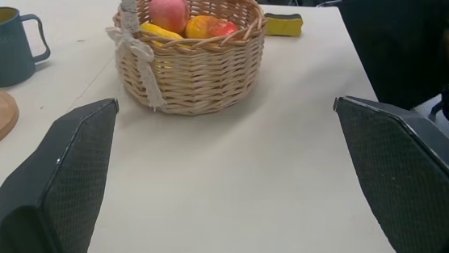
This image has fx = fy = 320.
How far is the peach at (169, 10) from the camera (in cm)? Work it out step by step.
Actual size ≈ 5.8 cm
Edges: (149, 4), (188, 17)
Size in the image = sqrt((188 - 149)^2 + (17 - 4)^2) = 41 px
Distance = focal length * actual size / size in the image = 320 * 5.8 / 41 = 45.3 cm
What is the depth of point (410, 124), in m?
0.071
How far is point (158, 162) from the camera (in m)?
0.324
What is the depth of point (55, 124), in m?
0.076
